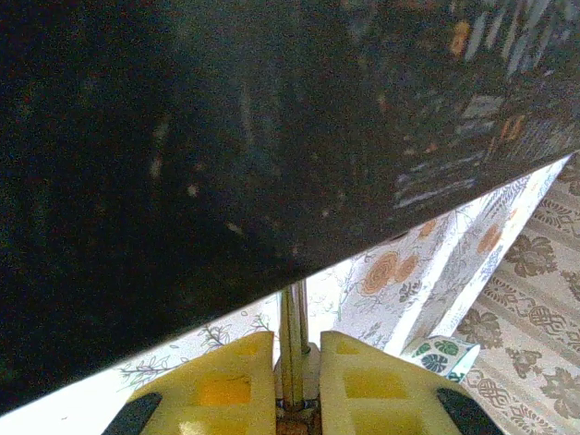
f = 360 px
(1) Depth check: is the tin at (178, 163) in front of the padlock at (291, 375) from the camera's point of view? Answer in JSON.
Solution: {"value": true}
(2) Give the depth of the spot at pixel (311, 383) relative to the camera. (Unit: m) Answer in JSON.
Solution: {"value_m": 0.083}
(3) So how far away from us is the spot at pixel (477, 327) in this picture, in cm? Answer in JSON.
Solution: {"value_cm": 57.9}
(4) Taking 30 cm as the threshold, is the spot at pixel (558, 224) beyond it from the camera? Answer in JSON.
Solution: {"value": true}
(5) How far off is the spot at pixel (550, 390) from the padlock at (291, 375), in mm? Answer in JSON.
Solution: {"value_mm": 600}
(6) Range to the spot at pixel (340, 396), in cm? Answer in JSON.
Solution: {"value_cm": 6.2}
